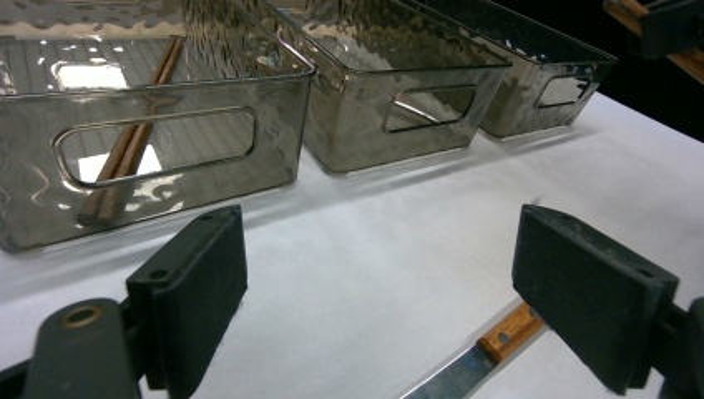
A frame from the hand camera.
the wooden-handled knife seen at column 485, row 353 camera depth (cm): 16.9
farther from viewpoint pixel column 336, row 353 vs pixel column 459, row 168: pixel column 459, row 168
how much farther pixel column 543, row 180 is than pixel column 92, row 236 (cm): 13.1
